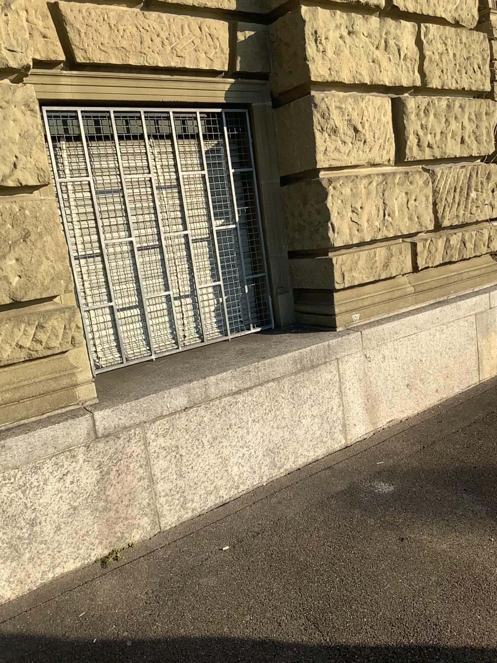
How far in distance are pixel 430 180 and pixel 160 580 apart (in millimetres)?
3283

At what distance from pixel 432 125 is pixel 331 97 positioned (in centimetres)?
100

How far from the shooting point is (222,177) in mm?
3774

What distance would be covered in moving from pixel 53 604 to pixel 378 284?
9.08 feet

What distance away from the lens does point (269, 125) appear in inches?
149

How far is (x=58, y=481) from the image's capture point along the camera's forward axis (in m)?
2.53

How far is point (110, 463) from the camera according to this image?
8.75ft

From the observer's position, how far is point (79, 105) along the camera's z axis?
307 centimetres

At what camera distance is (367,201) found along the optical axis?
3.76 meters

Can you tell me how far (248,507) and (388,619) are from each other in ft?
3.42

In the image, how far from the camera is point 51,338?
256cm

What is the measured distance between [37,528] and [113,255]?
164 cm

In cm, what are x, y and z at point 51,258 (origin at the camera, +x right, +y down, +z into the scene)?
(-91, -34, 253)

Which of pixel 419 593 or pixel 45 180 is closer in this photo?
pixel 419 593

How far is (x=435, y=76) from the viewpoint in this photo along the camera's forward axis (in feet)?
13.4

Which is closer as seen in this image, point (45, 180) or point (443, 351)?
point (45, 180)

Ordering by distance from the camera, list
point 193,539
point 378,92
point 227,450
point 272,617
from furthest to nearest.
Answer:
point 378,92, point 227,450, point 193,539, point 272,617

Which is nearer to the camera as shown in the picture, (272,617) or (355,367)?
(272,617)

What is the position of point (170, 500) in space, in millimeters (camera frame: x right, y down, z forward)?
(-406, 878, 2883)

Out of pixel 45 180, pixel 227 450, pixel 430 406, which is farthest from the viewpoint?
pixel 430 406

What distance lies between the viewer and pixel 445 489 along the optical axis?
292 cm

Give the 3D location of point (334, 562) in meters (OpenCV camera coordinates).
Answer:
(0.38, 1.02, 2.44)

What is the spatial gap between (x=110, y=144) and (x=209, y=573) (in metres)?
2.45
